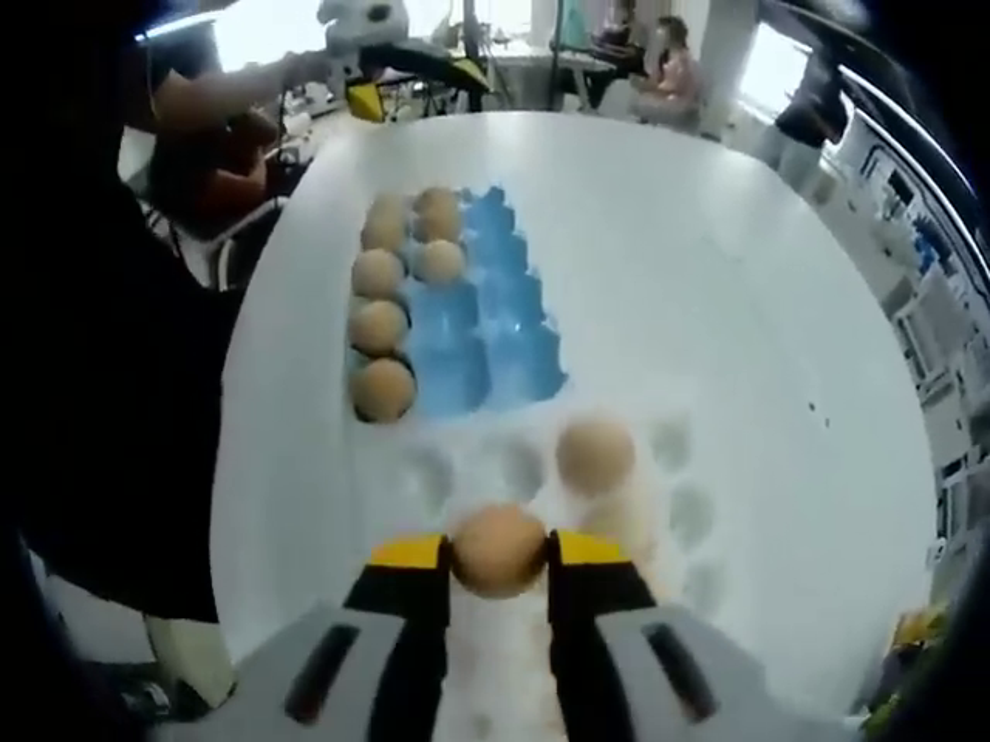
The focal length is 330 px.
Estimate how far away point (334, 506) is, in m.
0.18
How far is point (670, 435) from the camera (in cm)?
18.4
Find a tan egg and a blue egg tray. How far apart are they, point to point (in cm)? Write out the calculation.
Tan egg: at (382, 387), depth ≈ 17.8 cm
Blue egg tray: at (480, 348), depth ≈ 20.3 cm
Offset across the image ≈ 6.0 cm
Depth offset = 20.3 - 17.8 = 2.5 cm
Distance = √(offset across the image² + depth offset²) = √(6.0² + 2.5²) = 6.5 cm
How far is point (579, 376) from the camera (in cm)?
20.3
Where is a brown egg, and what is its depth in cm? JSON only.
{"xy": [500, 544], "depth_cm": 9.8}
